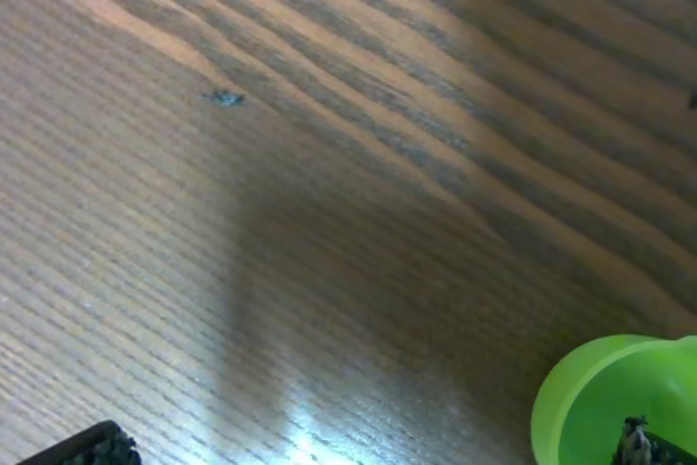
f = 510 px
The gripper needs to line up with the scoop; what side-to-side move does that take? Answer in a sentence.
It's 7.1 cm right.
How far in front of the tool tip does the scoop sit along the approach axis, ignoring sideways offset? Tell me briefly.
Roughly 2.9 cm ahead of the tips.
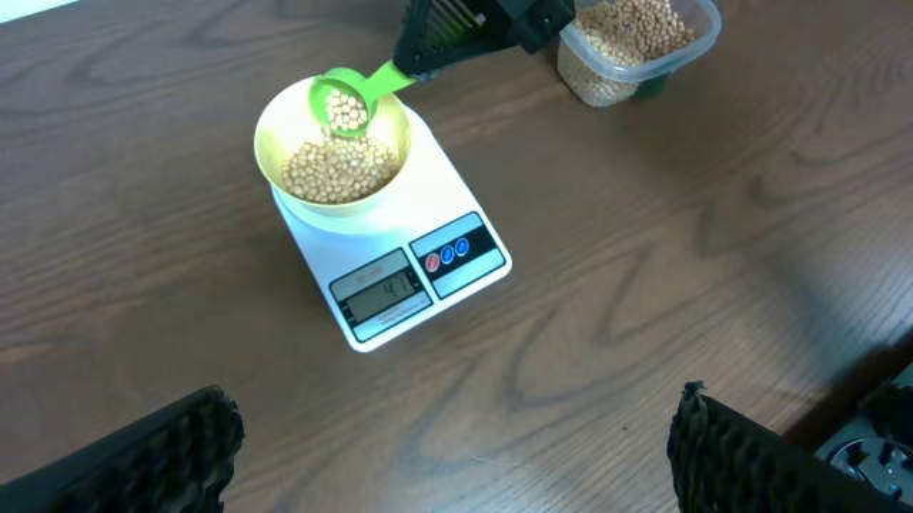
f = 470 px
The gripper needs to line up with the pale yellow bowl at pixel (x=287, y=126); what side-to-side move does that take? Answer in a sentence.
It's 14.0 cm left.
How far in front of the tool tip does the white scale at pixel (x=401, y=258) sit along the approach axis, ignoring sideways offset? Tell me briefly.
Roughly 27.1 cm ahead of the tips.
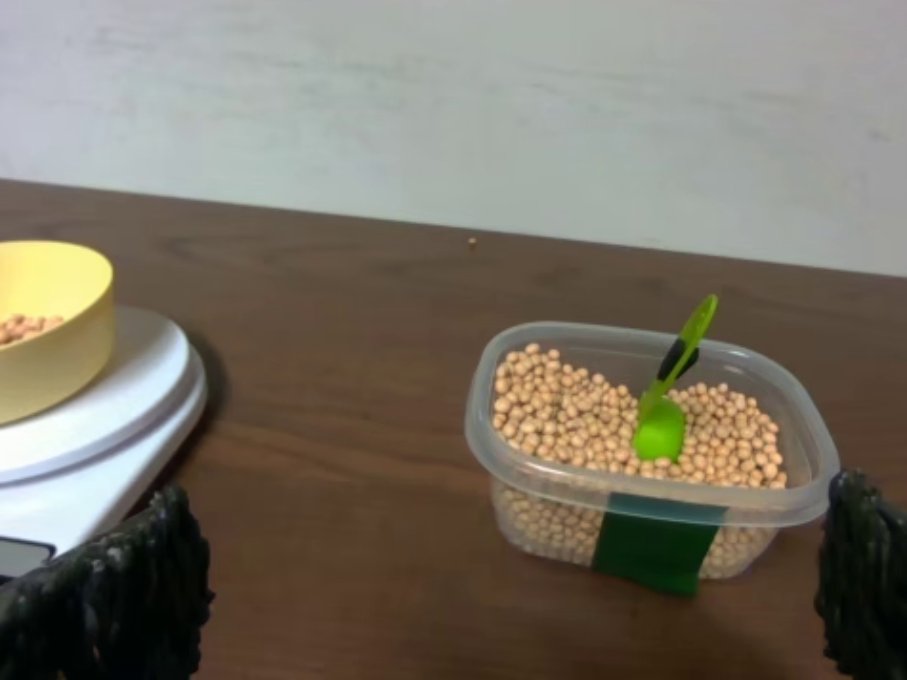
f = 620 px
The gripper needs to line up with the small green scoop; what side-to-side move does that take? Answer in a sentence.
It's 7.5 cm right.
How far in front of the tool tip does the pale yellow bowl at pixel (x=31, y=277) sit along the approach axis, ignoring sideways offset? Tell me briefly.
Roughly 24.8 cm ahead of the tips.
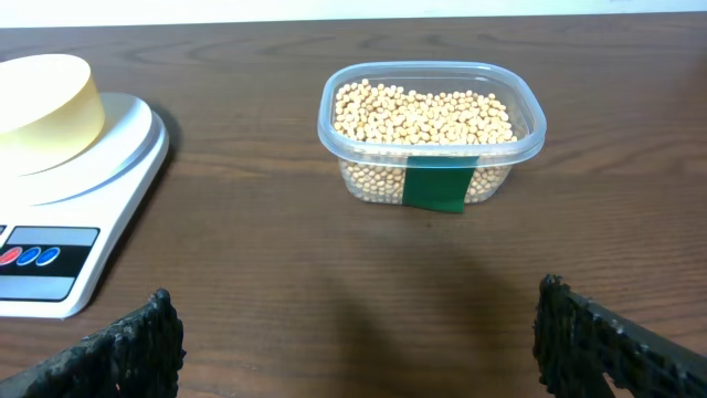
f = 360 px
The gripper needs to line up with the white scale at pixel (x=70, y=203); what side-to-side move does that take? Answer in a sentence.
It's 21.7 cm left.
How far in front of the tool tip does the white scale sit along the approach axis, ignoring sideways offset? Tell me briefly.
Roughly 17.3 cm ahead of the tips.
